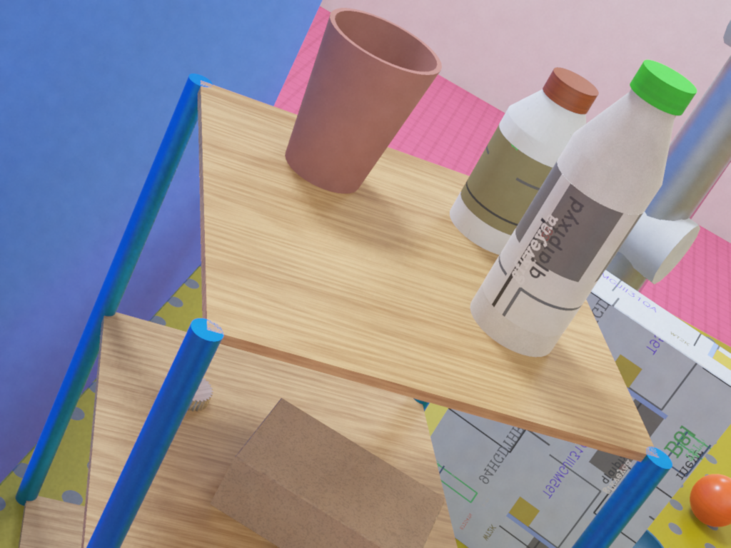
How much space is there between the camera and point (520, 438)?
105.4 cm

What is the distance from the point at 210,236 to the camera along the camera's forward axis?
1.985 ft

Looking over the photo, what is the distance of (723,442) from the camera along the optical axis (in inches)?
58.60

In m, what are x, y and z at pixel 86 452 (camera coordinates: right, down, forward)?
(-0.230, 0.147, 0.997)

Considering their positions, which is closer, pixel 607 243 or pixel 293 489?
pixel 607 243

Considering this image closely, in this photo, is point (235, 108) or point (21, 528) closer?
point (235, 108)

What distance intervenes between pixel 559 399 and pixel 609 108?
5.96 inches

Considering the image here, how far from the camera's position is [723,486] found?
1294 mm

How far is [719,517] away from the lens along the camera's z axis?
1.290m

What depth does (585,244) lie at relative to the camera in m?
0.611

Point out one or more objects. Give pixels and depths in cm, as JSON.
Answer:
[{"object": "cup", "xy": [357, 98], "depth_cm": 66.4}, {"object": "box", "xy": [322, 489], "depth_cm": 71.6}]

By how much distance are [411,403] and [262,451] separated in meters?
0.210

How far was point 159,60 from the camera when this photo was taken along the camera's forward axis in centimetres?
106.0

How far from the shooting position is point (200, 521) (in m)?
0.713

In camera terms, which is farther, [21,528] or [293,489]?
[21,528]

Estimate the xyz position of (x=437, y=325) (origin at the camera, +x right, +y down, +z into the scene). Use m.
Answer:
(0.038, 0.027, 0.633)

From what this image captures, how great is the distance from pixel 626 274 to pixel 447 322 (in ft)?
2.755

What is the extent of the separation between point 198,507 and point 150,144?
1.811 ft
